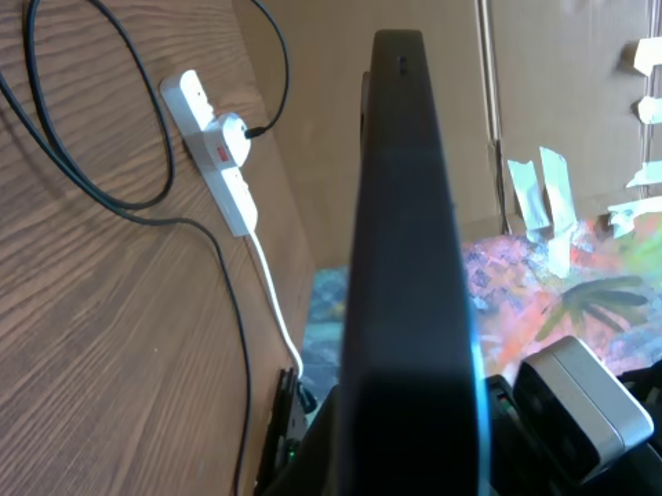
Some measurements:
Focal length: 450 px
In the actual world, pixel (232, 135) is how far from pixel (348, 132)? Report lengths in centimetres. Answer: approx. 43.7 cm
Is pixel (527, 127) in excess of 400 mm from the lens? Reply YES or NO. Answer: YES
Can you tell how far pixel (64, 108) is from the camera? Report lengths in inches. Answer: approx. 13.1 in
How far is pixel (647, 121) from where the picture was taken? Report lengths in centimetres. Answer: approx. 87.0 cm
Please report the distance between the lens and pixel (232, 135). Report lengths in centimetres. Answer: approx. 51.0 cm
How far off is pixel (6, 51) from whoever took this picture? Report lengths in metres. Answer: approx. 0.292 m
